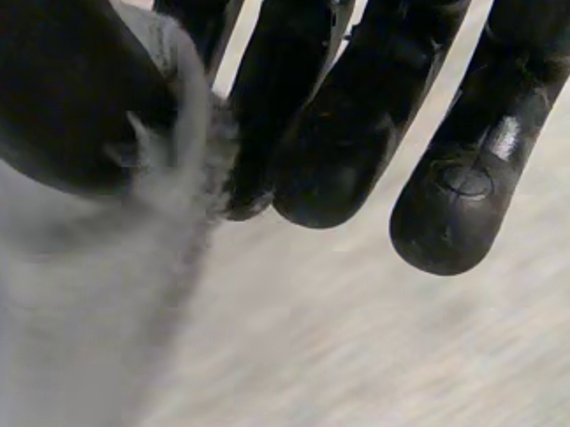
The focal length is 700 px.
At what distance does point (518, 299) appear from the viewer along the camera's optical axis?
23.23 inches

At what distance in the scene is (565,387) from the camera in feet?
1.849

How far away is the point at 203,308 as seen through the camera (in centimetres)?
64.6

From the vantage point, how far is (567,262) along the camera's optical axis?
0.590 metres

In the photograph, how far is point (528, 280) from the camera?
0.592 meters

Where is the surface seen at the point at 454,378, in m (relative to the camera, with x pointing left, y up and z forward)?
(-0.141, -0.139, 0.583)

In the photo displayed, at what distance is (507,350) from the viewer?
58.0 centimetres

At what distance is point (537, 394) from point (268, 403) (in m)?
0.224

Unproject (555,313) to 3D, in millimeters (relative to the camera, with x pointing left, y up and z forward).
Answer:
(-220, -83, 581)

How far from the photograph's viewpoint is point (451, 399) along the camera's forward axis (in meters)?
0.578

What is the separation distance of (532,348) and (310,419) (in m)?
0.193

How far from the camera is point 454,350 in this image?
0.589 m

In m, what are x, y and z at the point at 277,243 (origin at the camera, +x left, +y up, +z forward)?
(0.008, -0.028, 0.647)

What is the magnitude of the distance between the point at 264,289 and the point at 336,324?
0.074 meters

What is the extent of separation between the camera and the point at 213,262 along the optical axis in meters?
0.657
